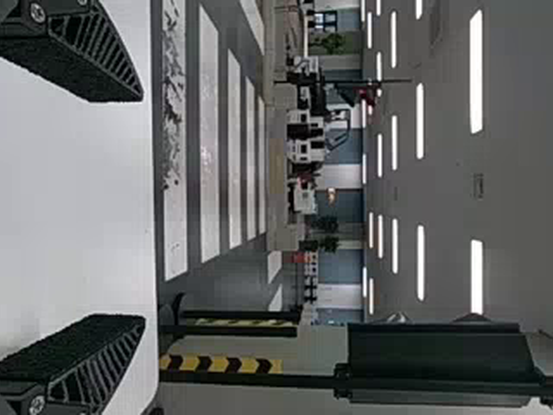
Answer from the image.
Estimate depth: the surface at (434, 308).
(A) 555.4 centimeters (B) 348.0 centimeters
A
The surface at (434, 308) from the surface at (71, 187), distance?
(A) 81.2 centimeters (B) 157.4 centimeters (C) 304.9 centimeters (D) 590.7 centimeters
D
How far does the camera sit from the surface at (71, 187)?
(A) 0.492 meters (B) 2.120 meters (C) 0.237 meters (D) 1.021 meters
A
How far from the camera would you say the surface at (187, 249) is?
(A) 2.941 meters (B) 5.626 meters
A
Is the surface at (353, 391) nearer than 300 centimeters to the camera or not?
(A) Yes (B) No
A
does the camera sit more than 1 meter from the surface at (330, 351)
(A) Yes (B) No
A
